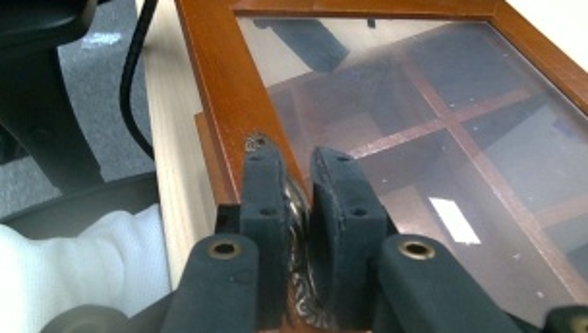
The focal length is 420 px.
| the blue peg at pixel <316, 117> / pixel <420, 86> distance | Not found |
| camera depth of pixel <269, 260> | 8.0 cm |
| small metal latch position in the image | <296, 297> |
